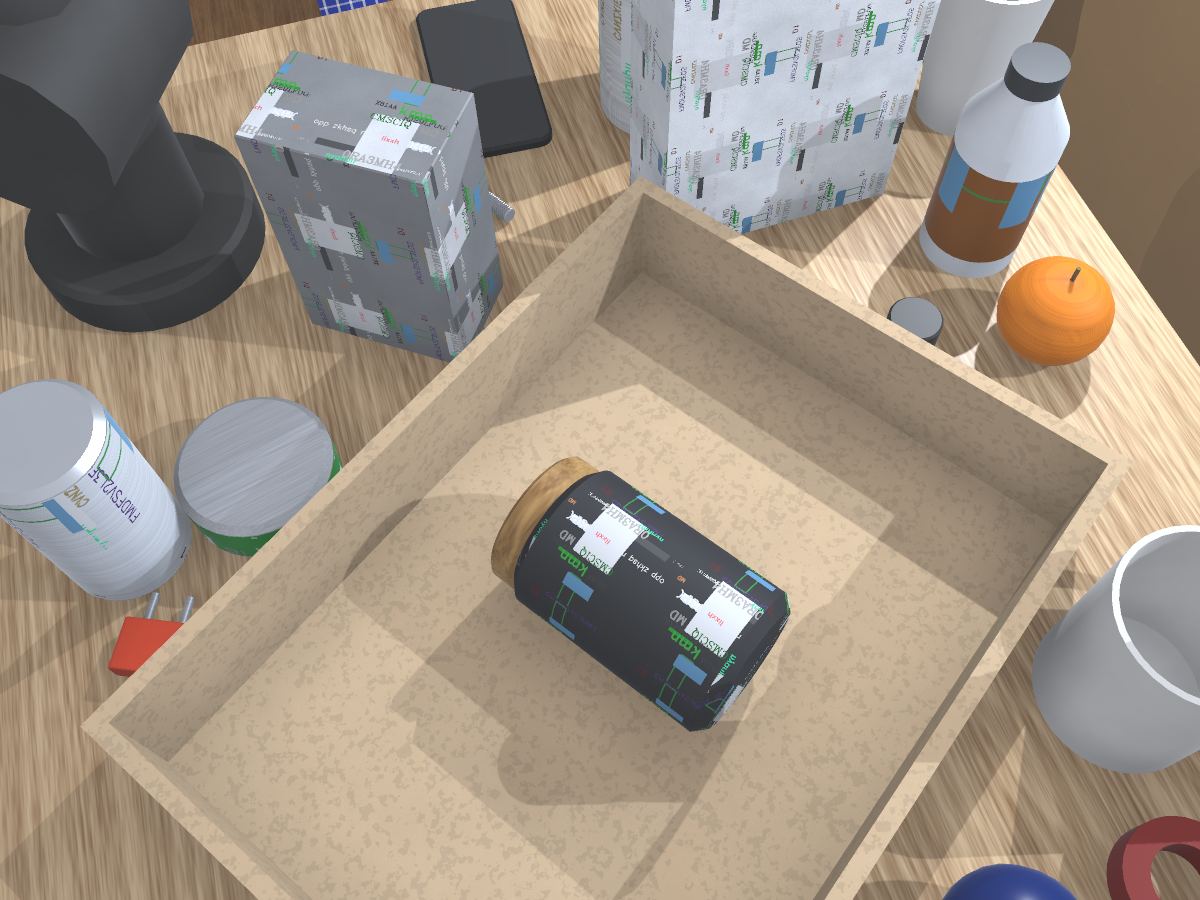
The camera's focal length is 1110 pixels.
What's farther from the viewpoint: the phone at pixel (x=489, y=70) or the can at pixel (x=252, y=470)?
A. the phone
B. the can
A. the phone

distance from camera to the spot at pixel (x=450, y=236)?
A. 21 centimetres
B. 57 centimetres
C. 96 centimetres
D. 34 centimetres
B. 57 centimetres

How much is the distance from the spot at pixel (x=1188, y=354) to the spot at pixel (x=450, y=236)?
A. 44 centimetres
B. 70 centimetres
A. 44 centimetres

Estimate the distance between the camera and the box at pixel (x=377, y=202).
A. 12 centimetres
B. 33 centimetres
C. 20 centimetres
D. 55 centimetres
D. 55 centimetres

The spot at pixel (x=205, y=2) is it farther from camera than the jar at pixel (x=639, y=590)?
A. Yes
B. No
A. Yes

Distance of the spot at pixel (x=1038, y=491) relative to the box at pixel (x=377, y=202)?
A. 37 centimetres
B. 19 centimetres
A. 37 centimetres

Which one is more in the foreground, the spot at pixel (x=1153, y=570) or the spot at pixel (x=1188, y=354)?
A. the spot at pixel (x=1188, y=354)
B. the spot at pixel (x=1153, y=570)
B. the spot at pixel (x=1153, y=570)

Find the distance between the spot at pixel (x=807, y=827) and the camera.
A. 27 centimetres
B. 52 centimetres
B. 52 centimetres

